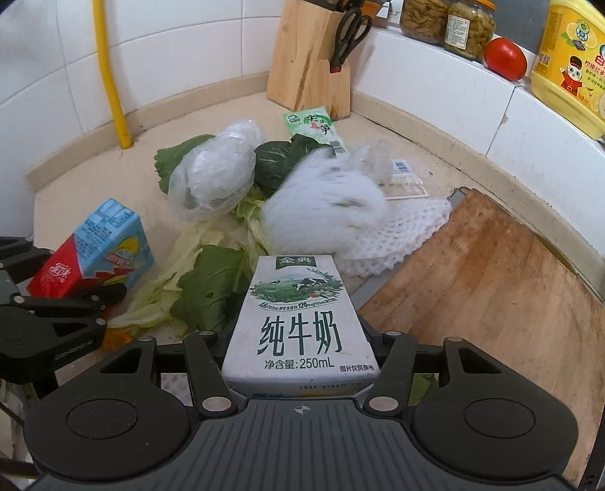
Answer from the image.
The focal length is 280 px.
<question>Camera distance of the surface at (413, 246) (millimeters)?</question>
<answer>234 millimeters</answer>
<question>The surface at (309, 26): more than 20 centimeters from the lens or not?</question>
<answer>yes</answer>
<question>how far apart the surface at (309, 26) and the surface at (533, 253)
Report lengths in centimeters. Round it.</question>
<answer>44 centimeters</answer>
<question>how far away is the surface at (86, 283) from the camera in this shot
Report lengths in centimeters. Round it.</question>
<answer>16 centimeters</answer>
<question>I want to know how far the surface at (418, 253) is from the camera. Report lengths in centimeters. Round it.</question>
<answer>24 centimeters</answer>
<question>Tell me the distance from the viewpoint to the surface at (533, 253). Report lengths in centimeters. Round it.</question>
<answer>25 centimeters</answer>
